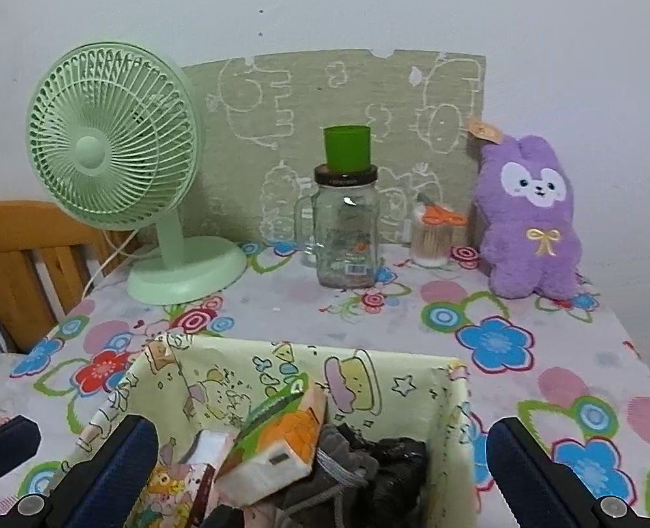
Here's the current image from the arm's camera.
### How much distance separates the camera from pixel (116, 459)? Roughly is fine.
8 centimetres

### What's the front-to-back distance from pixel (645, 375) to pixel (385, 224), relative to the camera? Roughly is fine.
29 centimetres

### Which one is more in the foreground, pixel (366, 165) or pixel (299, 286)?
pixel (366, 165)

